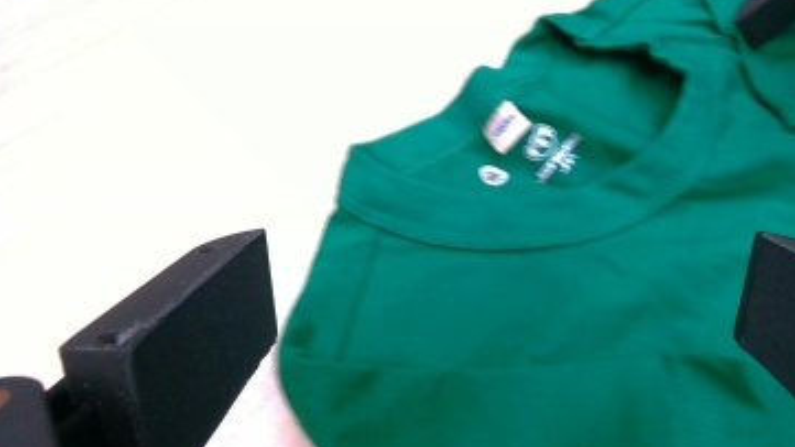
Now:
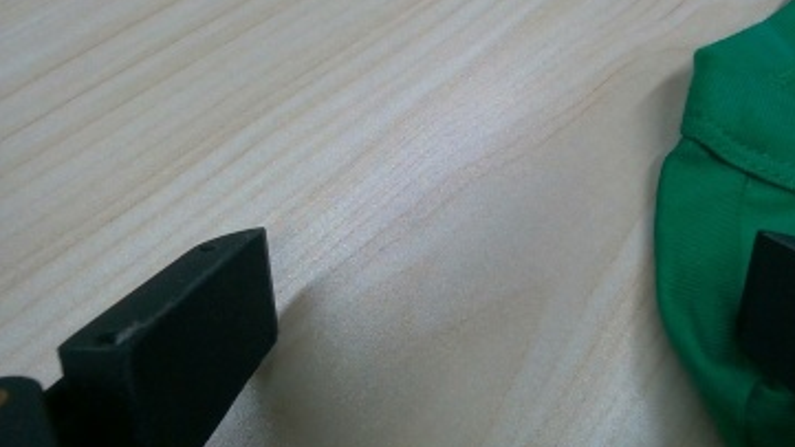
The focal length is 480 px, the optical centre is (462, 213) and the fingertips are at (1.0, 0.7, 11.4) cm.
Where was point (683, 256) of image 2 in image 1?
[324, 284]
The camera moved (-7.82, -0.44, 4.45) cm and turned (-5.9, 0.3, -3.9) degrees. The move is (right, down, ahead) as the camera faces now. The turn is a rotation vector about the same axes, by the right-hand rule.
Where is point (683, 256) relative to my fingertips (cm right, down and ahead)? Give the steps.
In image 1: (324, 284)
Lens distortion: small
Without the rotation = (324, 284) rotated by (5.9, -0.3, 3.9) degrees = (320, 225)
Disparity in x = 320 - 683 = -363 px
Pixels from centre = 320 - 462 = -142 px
Depth = (focal length * move right - pixels from centre * move ahead) / disparity = (480 * (-7.82) - (-142) * 4.45) / (-363) = (-3753.6 - (-631.9)) / (-363) = -3121.7 / (-363) = 8.6 cm
Right of the camera = (x - centre x) * depth / focal length = (683 - 462) * 8.6 / 480 = 4.0 cm
Down from the camera = (y - centre y) * depth / focal length = (256 - 213) * 8.6 / 480 = 0.8 cm
From the fingertips = (right, down, depth) - fingertips = (4.0, 0.8, 8.6) - (1.0, 0.7, 11.4) = (3.0, 0.1, -2.8) cm
Would the fingertips close on that exact spot? maybe
